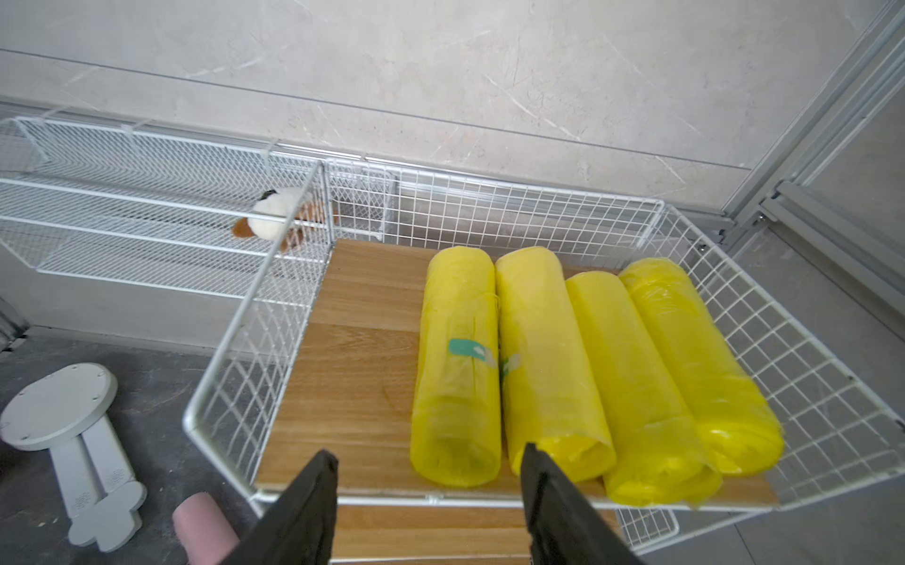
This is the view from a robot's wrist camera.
Is 'go left' good advice for getting the gripper to the yellow roll at pixel x=740, y=428, judging by the camera view?
Answer: No
Is there more horizontal room between the yellow roll at pixel x=740, y=428 and the right edge of the photo than between it and the left edge?
Answer: No
